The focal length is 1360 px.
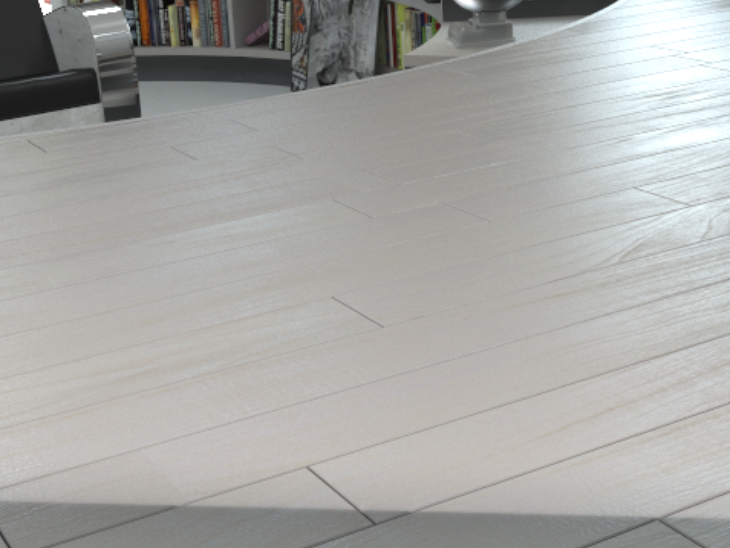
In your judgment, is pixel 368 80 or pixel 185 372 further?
pixel 368 80

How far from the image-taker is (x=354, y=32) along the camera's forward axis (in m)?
5.93

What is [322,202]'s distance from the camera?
217 centimetres

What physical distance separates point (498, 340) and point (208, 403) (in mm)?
349

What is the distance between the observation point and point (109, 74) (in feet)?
16.0

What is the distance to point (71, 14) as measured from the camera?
4958 mm

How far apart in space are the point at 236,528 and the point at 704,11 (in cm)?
290

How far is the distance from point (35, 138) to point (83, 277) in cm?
92

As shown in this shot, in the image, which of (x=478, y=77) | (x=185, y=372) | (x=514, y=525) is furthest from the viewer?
(x=478, y=77)

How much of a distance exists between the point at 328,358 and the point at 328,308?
0.53 feet

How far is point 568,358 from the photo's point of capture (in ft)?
5.04

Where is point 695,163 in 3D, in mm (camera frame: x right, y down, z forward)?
(551, -186, 2273)

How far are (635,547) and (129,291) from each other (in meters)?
0.87

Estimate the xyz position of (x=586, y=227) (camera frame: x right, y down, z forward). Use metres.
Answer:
(0.32, -0.07, 1.98)

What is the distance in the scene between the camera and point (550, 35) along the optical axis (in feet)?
11.5

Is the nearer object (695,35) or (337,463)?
(337,463)

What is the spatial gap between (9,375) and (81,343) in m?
0.11

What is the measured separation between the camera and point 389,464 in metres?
1.32

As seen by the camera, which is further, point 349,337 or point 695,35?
point 695,35

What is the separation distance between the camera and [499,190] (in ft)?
7.16

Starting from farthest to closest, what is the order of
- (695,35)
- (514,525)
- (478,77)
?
1. (695,35)
2. (478,77)
3. (514,525)

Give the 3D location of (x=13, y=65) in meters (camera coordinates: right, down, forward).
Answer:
(-1.35, -0.79, 5.10)

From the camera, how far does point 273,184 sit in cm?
229
